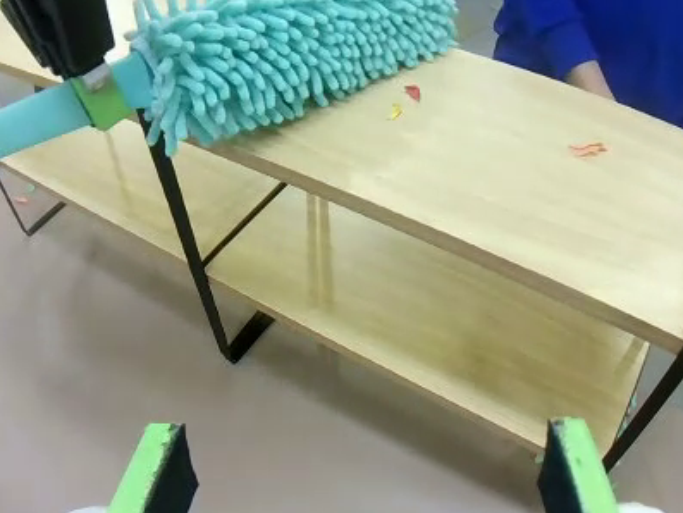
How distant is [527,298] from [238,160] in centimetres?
30.8

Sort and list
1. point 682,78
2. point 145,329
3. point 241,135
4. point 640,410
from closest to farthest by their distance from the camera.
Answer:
point 640,410 → point 241,135 → point 682,78 → point 145,329

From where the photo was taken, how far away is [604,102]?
0.471m

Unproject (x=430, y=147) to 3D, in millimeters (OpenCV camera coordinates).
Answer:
(62, -76, 428)

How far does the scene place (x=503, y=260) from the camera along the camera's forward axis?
0.357 meters

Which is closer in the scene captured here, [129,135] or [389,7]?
[389,7]

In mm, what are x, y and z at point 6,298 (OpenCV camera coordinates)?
(-520, 63, 872)

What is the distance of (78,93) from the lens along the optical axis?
0.332m

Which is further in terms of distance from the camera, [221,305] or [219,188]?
[221,305]

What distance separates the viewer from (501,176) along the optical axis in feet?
1.328

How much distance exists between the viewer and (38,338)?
2.669 feet

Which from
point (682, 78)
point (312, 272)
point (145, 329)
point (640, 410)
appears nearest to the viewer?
point (640, 410)

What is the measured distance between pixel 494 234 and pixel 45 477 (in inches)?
23.80

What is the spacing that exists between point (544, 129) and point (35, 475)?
2.202 ft

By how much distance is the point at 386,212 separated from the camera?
0.387 metres

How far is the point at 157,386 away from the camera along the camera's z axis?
2.462 ft

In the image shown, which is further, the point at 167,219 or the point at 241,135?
the point at 167,219

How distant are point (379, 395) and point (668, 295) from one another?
446 millimetres

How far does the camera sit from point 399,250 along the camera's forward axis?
63.3cm

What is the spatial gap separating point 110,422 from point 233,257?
27.5 cm

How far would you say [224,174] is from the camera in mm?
736

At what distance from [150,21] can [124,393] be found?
524 mm

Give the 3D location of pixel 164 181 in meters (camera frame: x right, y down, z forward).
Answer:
(-0.155, -0.066, 0.531)
